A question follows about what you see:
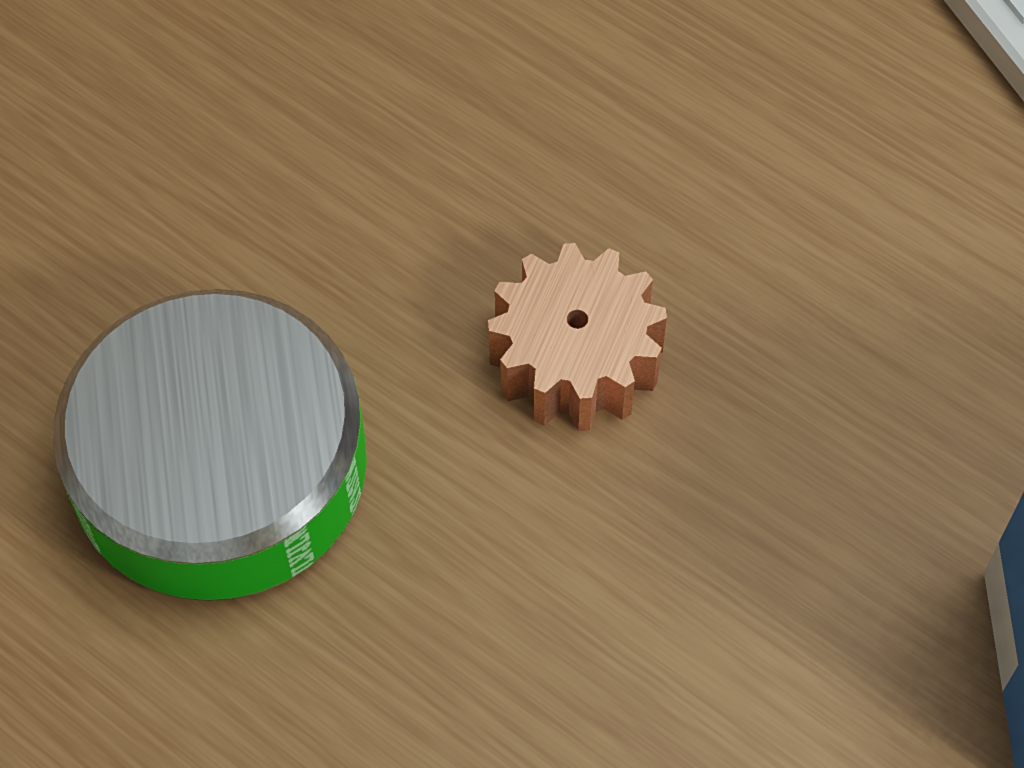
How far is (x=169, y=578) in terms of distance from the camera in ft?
1.888

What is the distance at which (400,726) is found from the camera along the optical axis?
57.4 cm

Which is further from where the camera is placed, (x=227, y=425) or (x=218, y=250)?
(x=218, y=250)

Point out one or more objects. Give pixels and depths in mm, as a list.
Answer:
- gear [576, 336]: 607 mm

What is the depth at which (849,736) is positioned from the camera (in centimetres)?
57.2

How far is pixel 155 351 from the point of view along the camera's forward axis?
23.19 inches

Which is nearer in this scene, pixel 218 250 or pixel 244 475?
pixel 244 475

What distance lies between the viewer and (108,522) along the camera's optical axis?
566 millimetres

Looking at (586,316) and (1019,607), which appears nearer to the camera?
(1019,607)

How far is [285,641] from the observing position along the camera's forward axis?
0.586 metres

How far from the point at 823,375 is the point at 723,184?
73 mm

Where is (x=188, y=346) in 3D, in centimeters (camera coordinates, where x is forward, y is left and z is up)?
(59.0, 9.1, 1.0)

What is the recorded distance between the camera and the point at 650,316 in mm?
610

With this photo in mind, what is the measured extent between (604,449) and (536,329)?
0.132ft

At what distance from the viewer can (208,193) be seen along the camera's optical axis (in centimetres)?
65.5

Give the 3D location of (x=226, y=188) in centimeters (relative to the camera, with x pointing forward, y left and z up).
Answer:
(65.6, 8.9, 6.1)

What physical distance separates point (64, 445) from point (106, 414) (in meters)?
0.014
